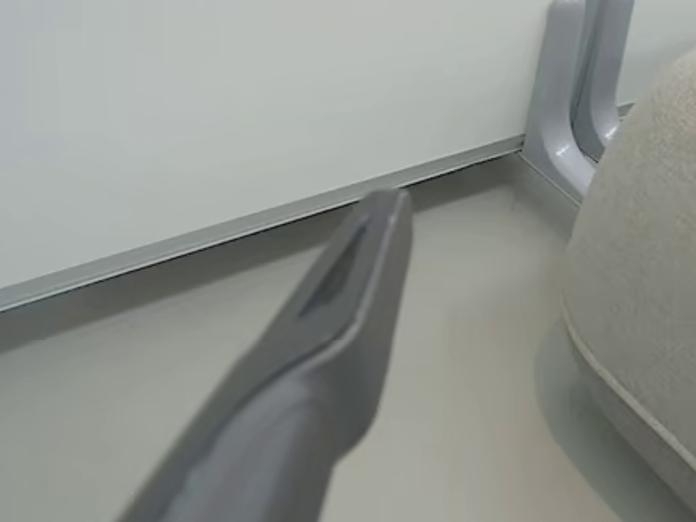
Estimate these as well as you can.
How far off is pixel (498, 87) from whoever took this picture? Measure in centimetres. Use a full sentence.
The estimated depth of pixel (498, 87) from the camera is 70.9 cm.
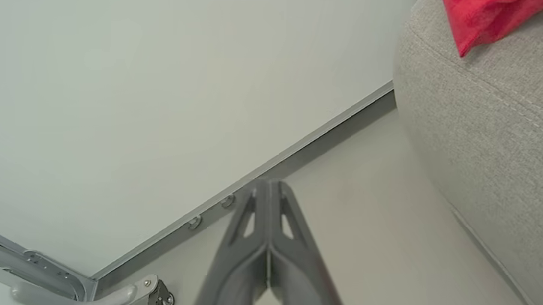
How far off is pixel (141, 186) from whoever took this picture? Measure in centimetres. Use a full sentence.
The estimated depth of pixel (141, 186) from the camera is 74.6 cm.
